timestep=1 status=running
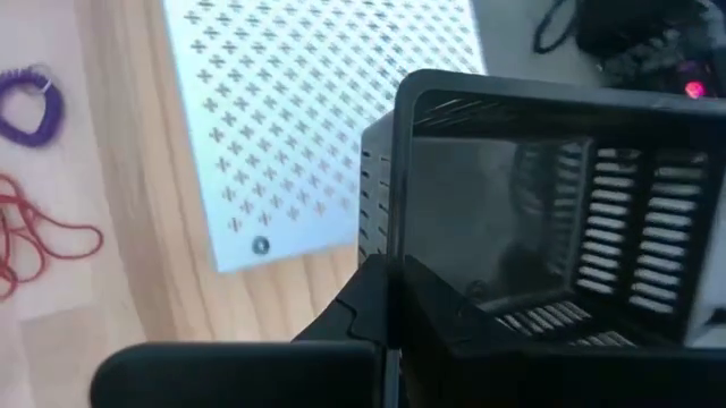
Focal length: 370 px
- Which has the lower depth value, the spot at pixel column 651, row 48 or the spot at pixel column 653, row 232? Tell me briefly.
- That's the spot at pixel column 653, row 232.
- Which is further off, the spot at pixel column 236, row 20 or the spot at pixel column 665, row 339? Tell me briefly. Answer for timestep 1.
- My answer is the spot at pixel column 236, row 20.
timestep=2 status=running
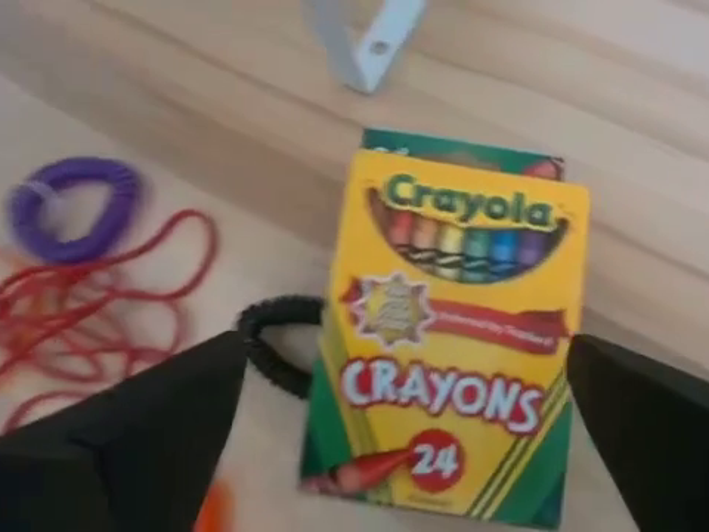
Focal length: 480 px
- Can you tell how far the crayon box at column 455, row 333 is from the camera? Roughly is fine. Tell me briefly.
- Approximately 5 in.
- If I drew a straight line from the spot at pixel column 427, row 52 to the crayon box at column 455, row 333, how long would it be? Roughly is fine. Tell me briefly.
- Estimated: 5 in.
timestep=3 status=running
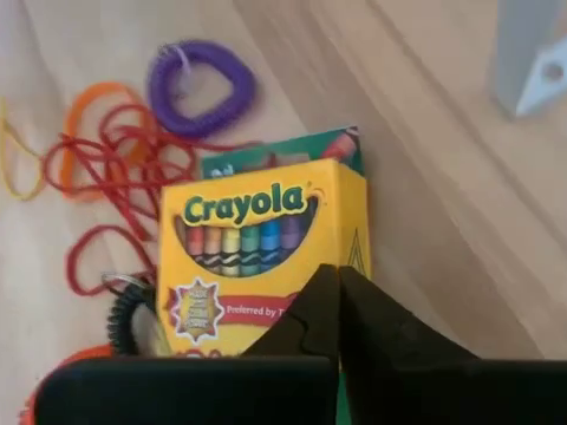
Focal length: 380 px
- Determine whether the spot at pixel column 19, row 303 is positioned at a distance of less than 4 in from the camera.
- no
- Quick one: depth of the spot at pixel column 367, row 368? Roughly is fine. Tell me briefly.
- 3 in or so.
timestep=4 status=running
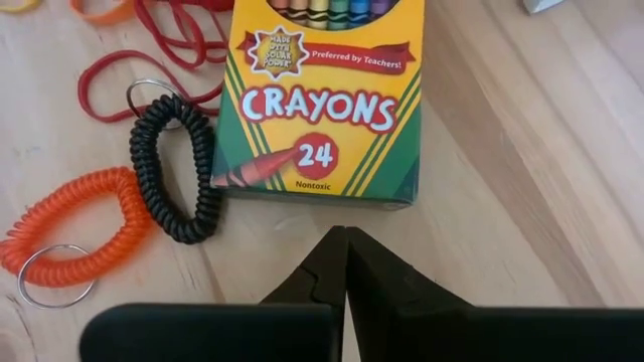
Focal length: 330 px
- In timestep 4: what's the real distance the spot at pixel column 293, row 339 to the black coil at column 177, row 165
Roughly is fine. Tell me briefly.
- My estimate is 5 in.
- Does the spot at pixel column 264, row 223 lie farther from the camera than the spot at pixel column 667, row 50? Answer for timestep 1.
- no
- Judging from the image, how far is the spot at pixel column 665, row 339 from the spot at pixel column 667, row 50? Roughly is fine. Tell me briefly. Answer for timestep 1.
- Just about 94 in.
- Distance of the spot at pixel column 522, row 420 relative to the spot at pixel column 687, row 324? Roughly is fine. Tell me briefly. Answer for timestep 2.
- Best guess: 3 in.
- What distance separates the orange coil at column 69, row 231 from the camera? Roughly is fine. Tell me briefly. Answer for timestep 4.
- Approximately 5 in.
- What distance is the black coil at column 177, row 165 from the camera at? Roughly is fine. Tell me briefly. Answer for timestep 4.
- Estimated at 6 in.
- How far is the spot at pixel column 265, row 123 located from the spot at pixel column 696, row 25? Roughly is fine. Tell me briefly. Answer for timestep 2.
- That's roughly 6 in.
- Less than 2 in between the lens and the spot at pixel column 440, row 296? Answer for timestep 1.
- no
